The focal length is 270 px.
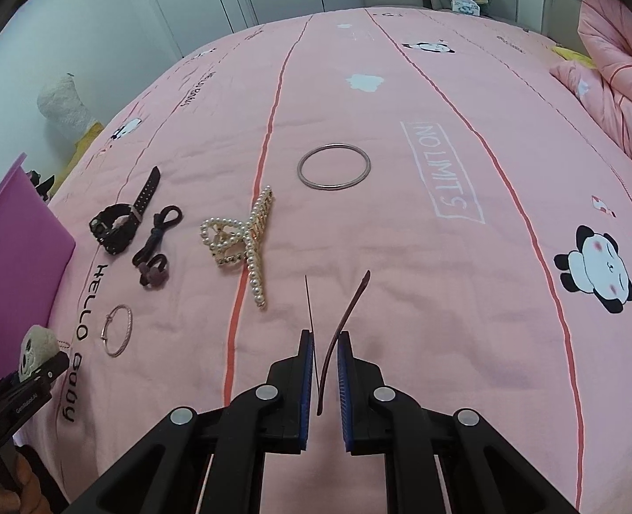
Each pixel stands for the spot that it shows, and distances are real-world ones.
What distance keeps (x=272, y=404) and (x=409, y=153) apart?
260 mm

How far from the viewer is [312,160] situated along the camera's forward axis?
0.272 m

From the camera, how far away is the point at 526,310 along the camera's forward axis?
14.9cm

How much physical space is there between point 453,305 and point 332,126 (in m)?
0.246

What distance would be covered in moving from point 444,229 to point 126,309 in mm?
302

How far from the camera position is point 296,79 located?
416mm

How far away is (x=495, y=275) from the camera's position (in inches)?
6.64

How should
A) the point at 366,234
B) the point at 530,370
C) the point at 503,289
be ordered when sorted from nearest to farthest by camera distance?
the point at 530,370, the point at 503,289, the point at 366,234

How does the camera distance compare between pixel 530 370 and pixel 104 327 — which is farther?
pixel 104 327

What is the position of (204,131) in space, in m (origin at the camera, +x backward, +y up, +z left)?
(-0.372, 0.201, 0.176)

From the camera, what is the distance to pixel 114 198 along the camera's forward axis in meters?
0.338

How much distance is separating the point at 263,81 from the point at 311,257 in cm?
43.0

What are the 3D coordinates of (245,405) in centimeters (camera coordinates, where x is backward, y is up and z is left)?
(-6.4, -4.0, 2.0)

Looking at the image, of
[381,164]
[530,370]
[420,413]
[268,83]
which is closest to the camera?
[420,413]

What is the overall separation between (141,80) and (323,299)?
116.90 inches

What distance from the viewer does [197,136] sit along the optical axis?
14.42 inches

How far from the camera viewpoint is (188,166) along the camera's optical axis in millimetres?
324

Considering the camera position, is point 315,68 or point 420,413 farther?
point 315,68

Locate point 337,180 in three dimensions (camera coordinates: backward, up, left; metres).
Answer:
(-0.248, 0.072, -0.020)

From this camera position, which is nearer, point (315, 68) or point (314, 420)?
point (314, 420)

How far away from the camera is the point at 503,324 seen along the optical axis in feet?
0.489

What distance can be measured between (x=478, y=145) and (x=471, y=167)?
0.047 metres

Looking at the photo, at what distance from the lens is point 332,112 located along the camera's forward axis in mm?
322
